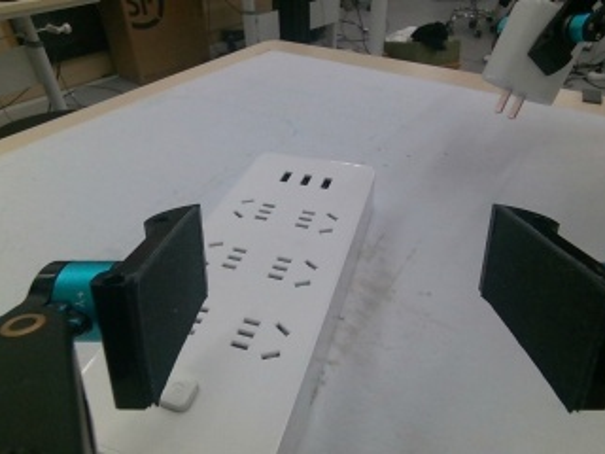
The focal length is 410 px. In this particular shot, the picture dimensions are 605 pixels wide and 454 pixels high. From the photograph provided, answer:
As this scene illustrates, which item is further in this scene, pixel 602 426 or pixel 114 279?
pixel 602 426

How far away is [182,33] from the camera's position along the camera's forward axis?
2501 mm

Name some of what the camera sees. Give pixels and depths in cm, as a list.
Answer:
- strip (286,275): 20.4 cm

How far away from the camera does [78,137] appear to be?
397mm

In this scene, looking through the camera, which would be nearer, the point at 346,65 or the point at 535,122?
the point at 535,122

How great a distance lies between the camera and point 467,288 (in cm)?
23.4

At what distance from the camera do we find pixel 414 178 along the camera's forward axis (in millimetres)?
327

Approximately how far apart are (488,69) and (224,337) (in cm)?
22.6

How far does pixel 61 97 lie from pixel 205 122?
1.584 meters

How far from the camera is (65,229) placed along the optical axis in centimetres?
28.5

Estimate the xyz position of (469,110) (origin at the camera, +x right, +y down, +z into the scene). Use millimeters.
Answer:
(178, -123, 432)

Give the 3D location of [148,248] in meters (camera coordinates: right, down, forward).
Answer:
(-0.030, 0.004, 0.080)

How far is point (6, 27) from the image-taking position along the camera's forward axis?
186.5cm

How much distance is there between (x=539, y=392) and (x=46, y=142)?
17.20 inches

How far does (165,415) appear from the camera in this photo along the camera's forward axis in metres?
0.149

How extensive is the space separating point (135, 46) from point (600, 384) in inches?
104.57

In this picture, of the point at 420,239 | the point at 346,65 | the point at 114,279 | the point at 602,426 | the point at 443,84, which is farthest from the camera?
the point at 346,65

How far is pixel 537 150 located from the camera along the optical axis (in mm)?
361
